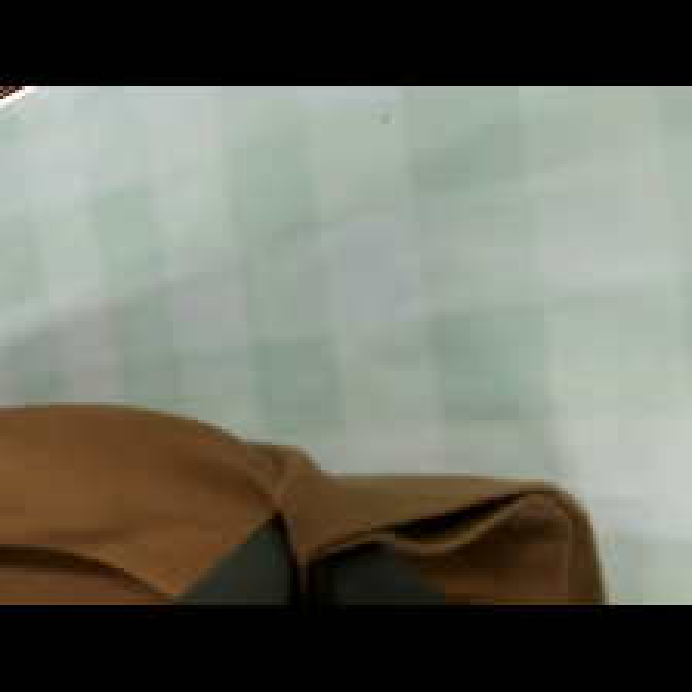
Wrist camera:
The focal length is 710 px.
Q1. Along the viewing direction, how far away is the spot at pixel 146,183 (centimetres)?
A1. 32.1

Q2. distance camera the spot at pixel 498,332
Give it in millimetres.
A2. 244

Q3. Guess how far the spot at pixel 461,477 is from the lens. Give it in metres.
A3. 0.248

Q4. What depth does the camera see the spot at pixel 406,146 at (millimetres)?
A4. 254

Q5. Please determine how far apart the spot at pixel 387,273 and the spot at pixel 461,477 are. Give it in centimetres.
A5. 7.9

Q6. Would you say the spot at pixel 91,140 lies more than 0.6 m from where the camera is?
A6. nope

